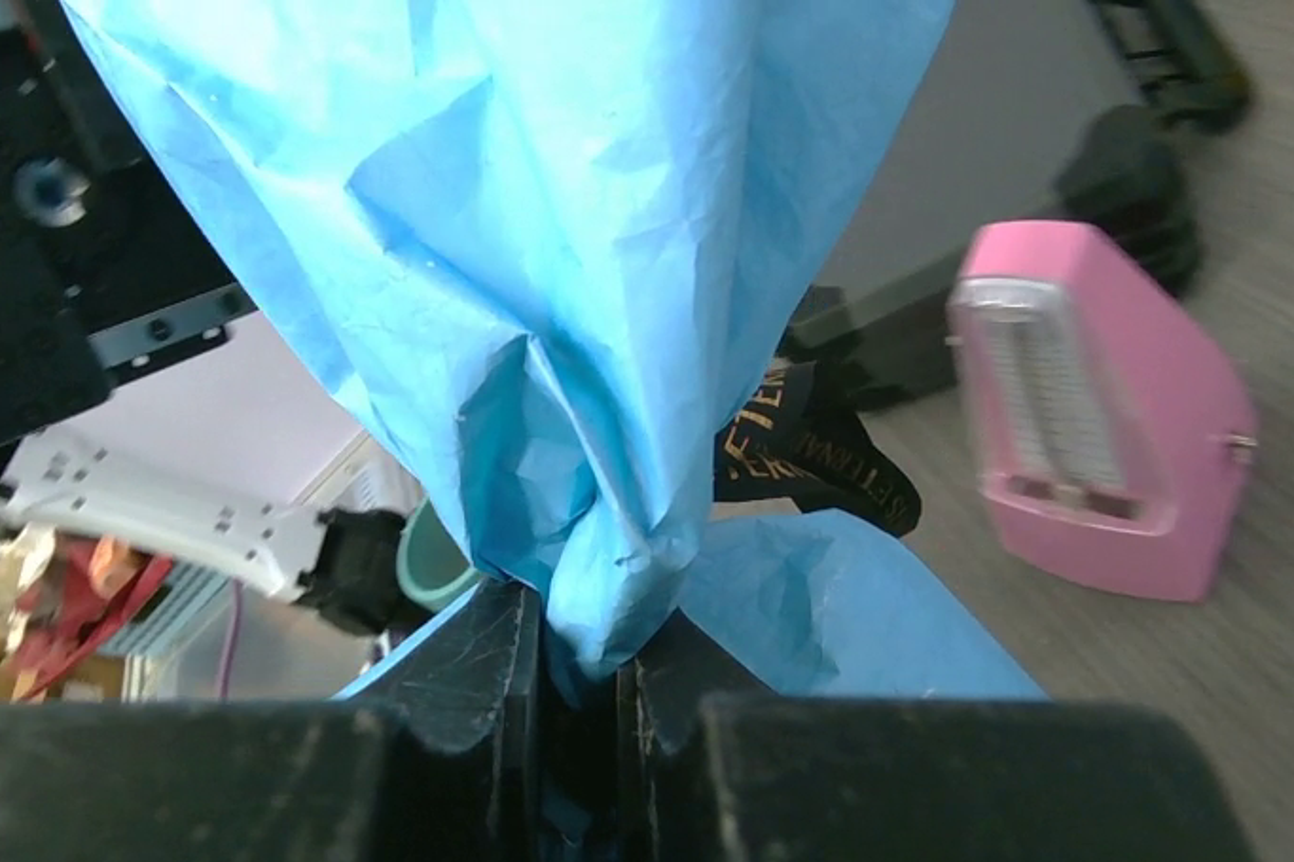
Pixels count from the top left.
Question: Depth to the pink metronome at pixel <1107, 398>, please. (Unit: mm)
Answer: ~305 mm.

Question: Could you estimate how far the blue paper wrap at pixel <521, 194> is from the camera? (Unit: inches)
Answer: ~3.1 in.

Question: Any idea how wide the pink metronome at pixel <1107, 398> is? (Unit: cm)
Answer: ~11.5 cm.

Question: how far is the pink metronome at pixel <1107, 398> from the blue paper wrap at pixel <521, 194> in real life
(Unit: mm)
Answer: ~299 mm.

